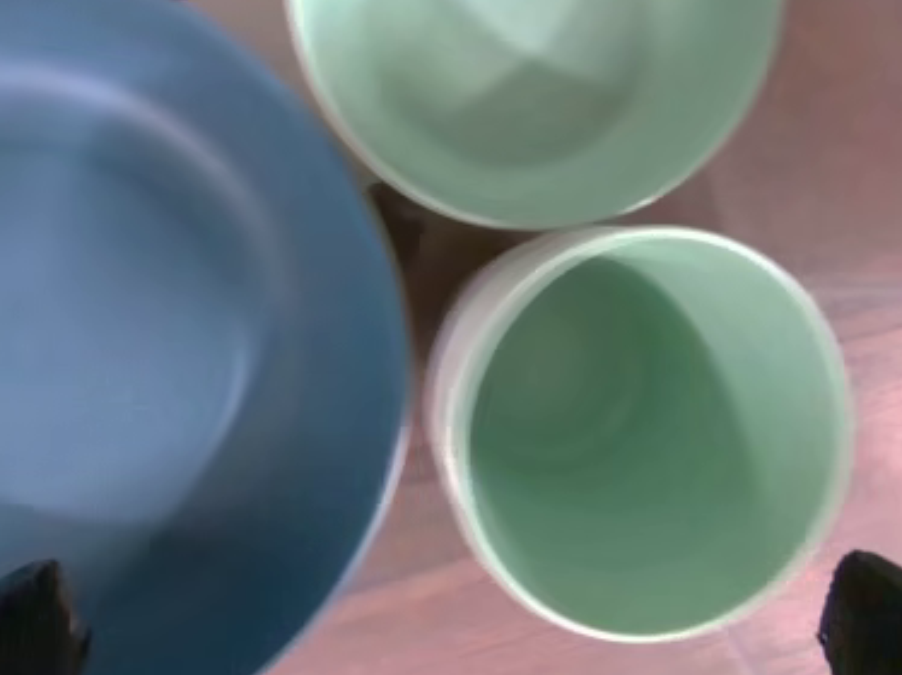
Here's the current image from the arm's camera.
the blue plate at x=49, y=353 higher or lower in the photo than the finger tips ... higher
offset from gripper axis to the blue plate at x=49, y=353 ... left: 12.1 centimetres / down: 3.7 centimetres
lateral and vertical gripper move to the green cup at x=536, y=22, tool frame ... right: 2.3 centimetres / up: 4.9 centimetres
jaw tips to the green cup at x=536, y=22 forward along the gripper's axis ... 18.4 centimetres
